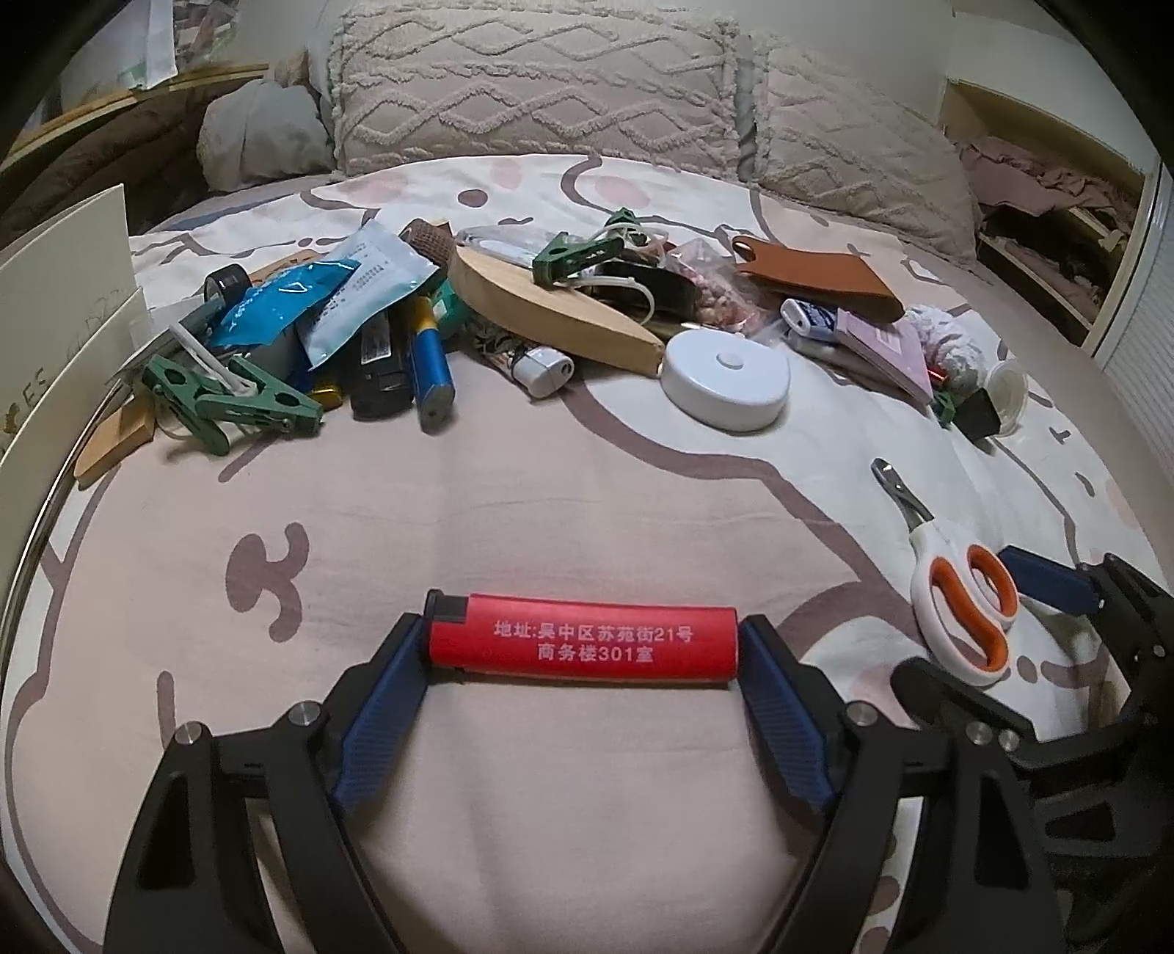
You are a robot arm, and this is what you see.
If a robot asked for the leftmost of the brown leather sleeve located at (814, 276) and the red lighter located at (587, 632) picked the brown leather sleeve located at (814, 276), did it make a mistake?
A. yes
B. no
A
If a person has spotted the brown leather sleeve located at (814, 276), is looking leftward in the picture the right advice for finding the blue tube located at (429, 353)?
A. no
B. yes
B
